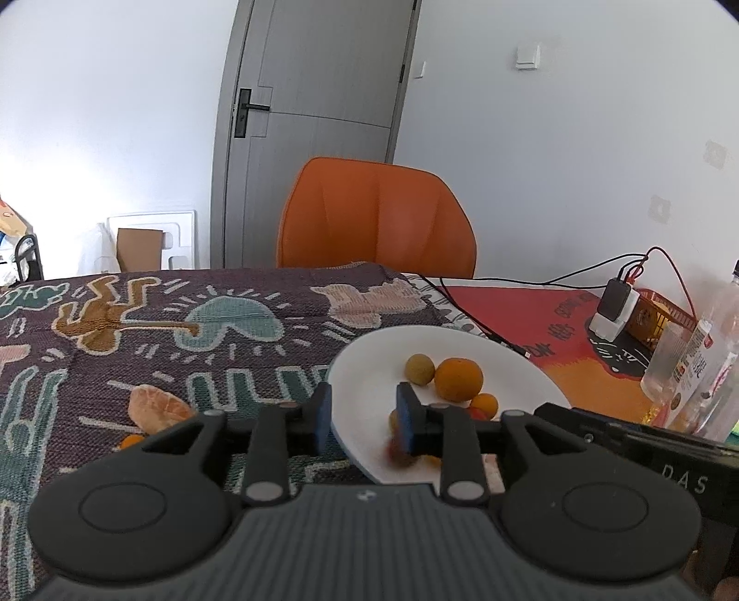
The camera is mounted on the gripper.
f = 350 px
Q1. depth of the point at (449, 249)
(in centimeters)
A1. 80.0 cm

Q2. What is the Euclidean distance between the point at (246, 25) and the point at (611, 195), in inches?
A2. 61.7 in

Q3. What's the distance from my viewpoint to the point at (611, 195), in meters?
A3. 0.655 m

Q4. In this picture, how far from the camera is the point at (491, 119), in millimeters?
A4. 1004 mm

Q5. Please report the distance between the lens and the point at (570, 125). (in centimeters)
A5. 72.1 cm

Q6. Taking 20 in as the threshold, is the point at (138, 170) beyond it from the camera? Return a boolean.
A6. True

